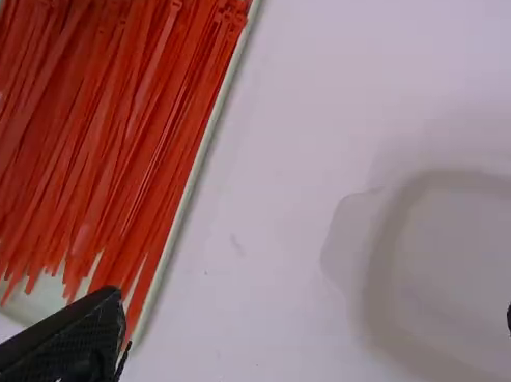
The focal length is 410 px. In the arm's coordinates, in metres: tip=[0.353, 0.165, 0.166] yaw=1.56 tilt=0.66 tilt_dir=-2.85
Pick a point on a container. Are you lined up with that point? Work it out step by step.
Container: pixel (503, 257)
Spot straight below the gripper: (382, 257)
Gap right in the picture ≈ 0.078 m
Gap up in the picture ≈ -0.001 m
Picture right, in the arm's axes = (cos(yaw), sin(yaw)) = (cos(1.56), sin(1.56)) = (0.011, 1.000)
Picture up, in the arm's axes = (-sin(yaw), cos(yaw)) = (-1.000, 0.011)
Move = gap right · picture right + gap up · picture up = 0.078 · (0.011, 1.000) + (-0.001) · (-1.000, 0.011) = (0.002, 0.078) m
New position = tip + move = (0.353, 0.165) + (0.002, 0.078) = (0.355, 0.243) m
Distance to move = √(0.002² + 0.078²) = 0.078 m
Lined up (within 0.02 m)? 0.078 ≥ 0.02, so no
